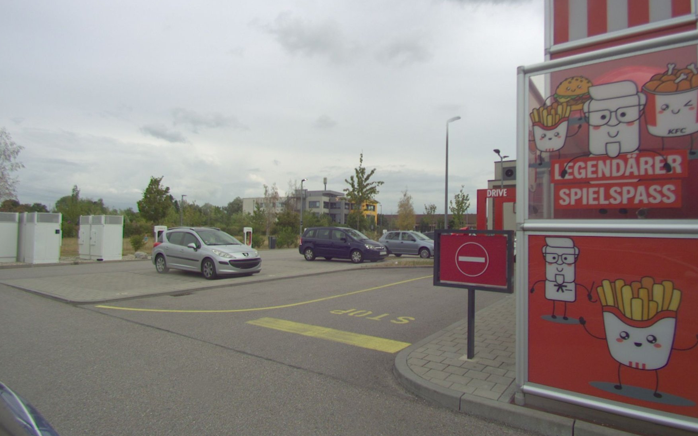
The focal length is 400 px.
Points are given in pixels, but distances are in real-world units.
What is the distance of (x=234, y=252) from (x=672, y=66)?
1081 centimetres

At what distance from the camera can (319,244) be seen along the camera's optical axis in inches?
732

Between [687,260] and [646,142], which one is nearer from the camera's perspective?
[687,260]

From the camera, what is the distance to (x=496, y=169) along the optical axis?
4619 cm

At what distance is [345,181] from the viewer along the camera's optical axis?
21.5m

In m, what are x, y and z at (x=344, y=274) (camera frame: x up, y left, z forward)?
(-1.89, 0.16, 13.67)

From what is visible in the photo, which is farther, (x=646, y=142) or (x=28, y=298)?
(x=28, y=298)

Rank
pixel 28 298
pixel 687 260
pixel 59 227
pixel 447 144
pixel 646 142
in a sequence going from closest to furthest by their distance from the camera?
pixel 687 260, pixel 646 142, pixel 28 298, pixel 447 144, pixel 59 227

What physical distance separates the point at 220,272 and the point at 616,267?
10.2 meters

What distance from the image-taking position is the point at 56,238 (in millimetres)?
17964

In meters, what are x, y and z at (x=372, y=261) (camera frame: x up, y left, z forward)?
(-1.85, -1.01, 17.36)

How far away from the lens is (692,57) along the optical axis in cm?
258

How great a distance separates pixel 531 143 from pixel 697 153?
3.16 ft

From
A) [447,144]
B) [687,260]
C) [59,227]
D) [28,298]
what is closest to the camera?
[687,260]

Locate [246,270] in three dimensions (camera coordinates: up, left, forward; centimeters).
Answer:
(-151, 301, 1154)

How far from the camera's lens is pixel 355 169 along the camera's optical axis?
70.0 ft

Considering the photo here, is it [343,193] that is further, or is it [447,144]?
[343,193]

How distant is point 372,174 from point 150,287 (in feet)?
45.1

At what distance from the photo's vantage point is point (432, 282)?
1123 centimetres

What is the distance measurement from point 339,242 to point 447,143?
626cm

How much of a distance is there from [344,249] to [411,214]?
57.4m

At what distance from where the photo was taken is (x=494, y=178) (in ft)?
151

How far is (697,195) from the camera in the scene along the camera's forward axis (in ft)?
8.36
